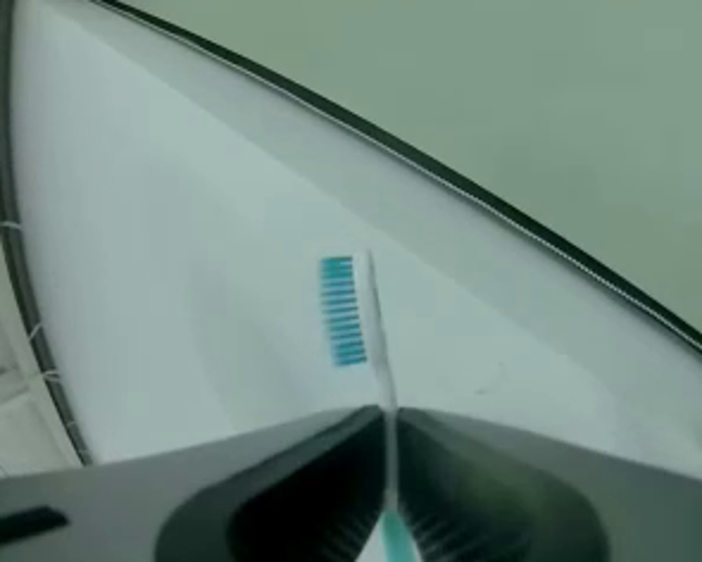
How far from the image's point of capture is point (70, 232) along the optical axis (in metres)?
0.82

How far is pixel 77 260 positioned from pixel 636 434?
1.13 m

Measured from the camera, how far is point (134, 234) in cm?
55.8

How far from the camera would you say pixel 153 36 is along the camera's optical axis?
1.849 feet

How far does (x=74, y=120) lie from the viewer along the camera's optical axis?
0.60m

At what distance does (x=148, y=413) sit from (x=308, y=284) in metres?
0.77

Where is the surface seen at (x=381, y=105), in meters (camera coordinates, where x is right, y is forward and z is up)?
(0.036, 0.430, 0.225)

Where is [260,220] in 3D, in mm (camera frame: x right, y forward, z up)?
(-92, 360, 60)

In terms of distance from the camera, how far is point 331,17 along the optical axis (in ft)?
1.38

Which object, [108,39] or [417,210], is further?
[108,39]

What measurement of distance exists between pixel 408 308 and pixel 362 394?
12.0cm

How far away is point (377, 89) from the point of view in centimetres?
42.5

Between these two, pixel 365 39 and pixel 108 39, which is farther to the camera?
pixel 108 39

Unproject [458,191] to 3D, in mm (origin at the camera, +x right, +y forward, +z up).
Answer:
(129, 416, 108)

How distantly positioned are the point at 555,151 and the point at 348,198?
234 millimetres

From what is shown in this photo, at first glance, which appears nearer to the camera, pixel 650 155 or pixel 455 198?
pixel 650 155

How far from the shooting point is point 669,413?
0.717 feet

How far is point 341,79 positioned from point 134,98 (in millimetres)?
295

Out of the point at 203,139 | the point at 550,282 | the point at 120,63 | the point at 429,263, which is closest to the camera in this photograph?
the point at 429,263

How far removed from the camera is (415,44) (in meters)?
0.38

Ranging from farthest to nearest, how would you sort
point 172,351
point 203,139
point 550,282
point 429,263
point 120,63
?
point 172,351, point 120,63, point 203,139, point 550,282, point 429,263

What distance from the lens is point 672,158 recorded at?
0.876ft

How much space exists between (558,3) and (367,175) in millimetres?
280
